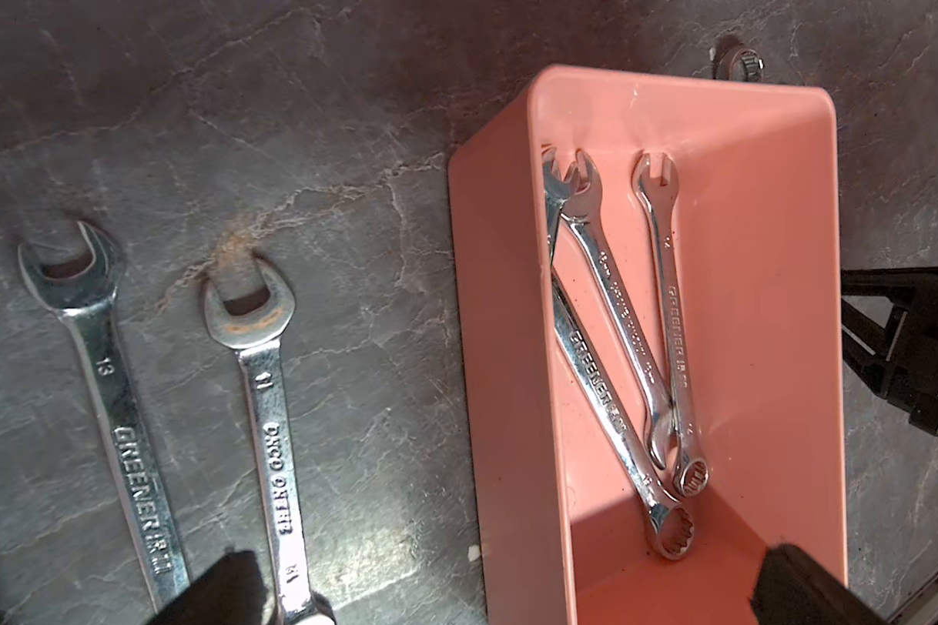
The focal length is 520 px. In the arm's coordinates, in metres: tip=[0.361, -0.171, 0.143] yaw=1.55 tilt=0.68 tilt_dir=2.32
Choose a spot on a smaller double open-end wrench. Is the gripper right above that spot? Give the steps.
Smaller double open-end wrench: pixel (273, 446)
Going straight down, the gripper lands at: (348, 408)
Offset right in the picture ≈ -0.028 m
Offset up in the picture ≈ -0.009 m
Picture right, in the arm's axes = (cos(yaw), sin(yaw)) = (cos(1.55), sin(1.55)) = (0.021, 1.000)
Picture up, in the arm's axes = (-sin(yaw), cos(yaw)) = (-1.000, 0.021)
Move = offset right × picture right + offset up × picture up = -0.028 × (0.021, 1.000) + (-0.009) × (-1.000, 0.021) = (0.008, -0.028) m
Goal = tip + move = (0.361, -0.171) + (0.008, -0.028) = (0.369, -0.199) m
Length of the move = √(0.008² + (-0.028)²) = 0.029 m
Lined up (within 0.02 m)? 0.029 ≥ 0.02, so no
